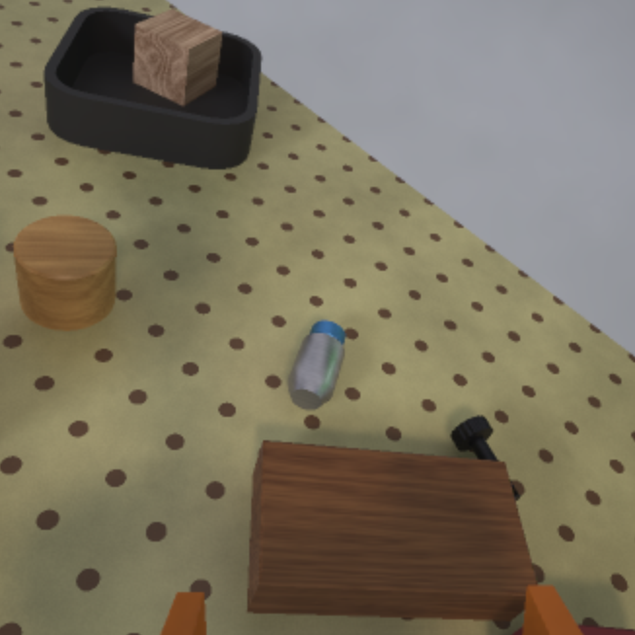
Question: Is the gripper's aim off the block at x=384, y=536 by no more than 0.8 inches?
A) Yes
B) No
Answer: B

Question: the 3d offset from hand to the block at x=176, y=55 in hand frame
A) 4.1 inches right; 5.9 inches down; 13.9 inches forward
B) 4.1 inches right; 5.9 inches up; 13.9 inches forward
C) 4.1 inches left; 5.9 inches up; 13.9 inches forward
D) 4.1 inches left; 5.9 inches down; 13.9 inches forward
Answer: C

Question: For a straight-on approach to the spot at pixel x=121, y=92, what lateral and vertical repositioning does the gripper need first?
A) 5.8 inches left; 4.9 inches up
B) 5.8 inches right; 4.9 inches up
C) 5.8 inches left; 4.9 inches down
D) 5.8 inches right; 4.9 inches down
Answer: A

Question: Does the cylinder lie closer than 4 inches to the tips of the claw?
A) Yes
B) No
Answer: B

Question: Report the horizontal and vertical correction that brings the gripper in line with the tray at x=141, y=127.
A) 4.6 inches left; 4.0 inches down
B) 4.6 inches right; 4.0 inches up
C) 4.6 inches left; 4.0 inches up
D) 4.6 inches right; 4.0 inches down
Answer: C

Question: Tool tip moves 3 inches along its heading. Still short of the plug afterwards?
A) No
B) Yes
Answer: B

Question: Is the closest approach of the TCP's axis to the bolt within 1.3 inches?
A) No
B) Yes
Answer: A

